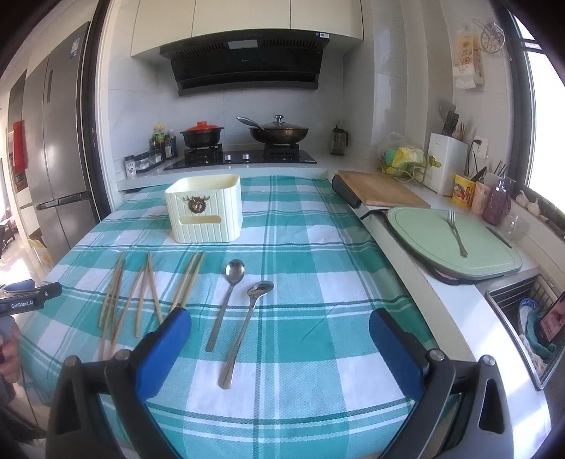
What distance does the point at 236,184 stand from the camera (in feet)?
1.447

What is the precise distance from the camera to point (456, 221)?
423mm

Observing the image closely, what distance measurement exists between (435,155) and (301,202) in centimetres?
62.3

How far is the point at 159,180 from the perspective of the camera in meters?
0.860

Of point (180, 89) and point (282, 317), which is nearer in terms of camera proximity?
point (282, 317)

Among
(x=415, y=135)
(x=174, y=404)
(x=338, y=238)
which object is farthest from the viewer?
(x=415, y=135)

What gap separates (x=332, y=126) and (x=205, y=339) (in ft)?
4.711

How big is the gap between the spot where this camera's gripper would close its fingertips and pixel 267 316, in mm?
190

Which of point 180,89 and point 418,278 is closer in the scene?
point 418,278

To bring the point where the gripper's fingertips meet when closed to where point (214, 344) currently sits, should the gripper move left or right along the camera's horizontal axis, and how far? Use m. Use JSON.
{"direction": "left", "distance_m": 0.087}

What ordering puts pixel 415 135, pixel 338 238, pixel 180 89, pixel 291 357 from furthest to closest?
pixel 180 89
pixel 415 135
pixel 338 238
pixel 291 357

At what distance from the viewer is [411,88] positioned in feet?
2.227

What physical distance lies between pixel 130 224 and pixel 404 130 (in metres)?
1.227

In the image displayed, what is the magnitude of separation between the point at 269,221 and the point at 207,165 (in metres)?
0.597

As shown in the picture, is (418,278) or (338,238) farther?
(338,238)

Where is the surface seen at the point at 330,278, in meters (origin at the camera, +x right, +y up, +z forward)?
(0.091, -0.060, 0.376)

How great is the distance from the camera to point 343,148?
3.993ft

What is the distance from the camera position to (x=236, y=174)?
1.676ft

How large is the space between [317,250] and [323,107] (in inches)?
47.41

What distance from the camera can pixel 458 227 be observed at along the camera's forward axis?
0.397 m

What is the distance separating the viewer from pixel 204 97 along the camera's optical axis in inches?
44.64

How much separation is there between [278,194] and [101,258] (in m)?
0.589

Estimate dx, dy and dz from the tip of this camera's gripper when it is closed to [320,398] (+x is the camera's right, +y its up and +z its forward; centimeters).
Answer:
(4.5, -13.6, 6.6)

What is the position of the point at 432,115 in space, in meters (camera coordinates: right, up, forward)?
(0.670, 0.562, 0.642)

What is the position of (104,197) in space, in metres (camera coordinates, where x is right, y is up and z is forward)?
(-0.871, 0.234, 0.803)

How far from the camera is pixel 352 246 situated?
18.17 inches

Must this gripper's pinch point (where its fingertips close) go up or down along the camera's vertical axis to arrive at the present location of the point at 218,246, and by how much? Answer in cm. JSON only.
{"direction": "up", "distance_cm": 3.2}
